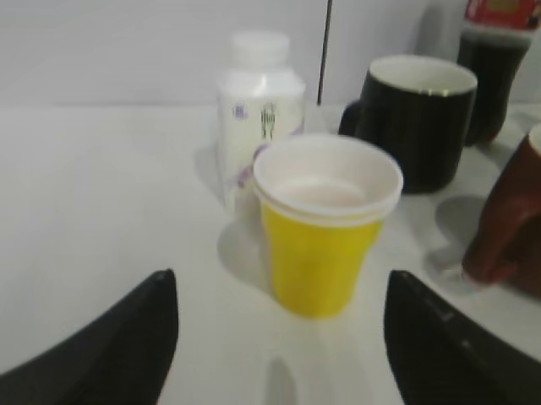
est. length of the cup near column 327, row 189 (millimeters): 94
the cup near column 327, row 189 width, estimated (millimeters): 64
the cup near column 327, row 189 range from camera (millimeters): 232
